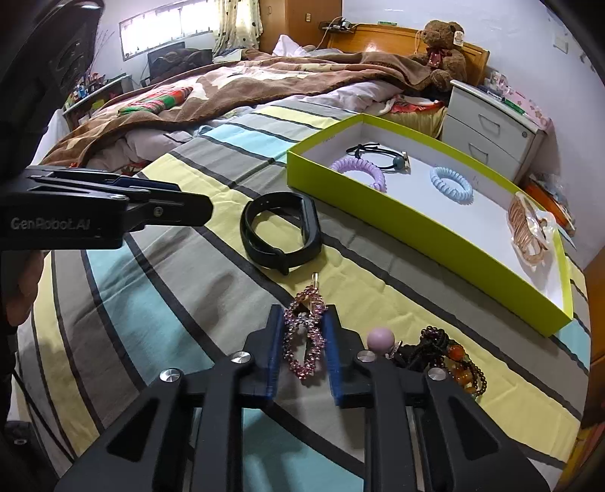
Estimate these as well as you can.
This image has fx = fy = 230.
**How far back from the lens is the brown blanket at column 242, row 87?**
58.3 centimeters.

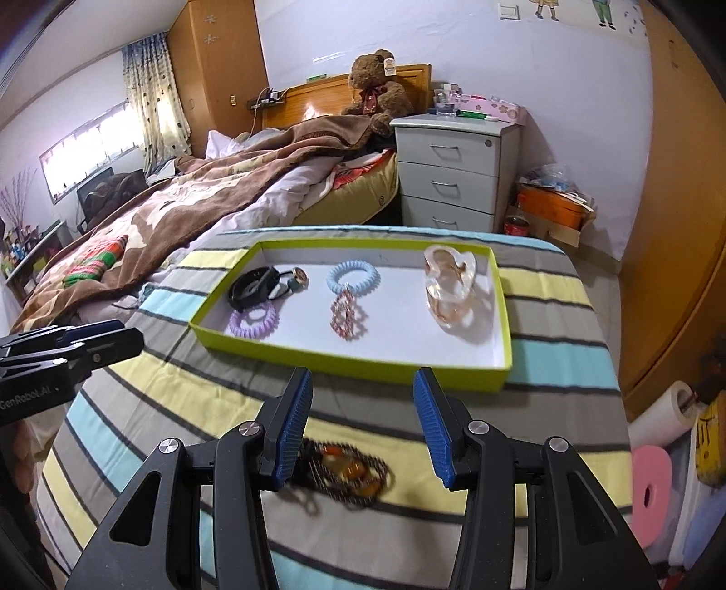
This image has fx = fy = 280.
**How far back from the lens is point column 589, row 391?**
16.3 centimeters.

